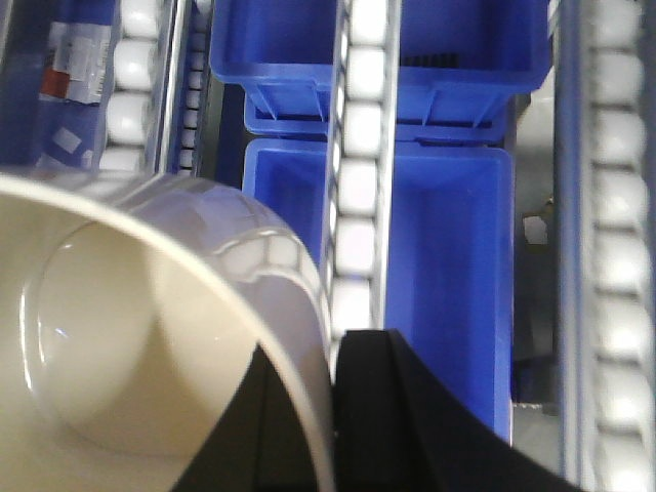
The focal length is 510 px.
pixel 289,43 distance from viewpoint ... 690 mm
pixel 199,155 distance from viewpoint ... 886 mm
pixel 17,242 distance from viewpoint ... 140 mm
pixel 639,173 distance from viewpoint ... 291 mm
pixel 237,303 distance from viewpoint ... 78 mm
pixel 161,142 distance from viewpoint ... 327 mm
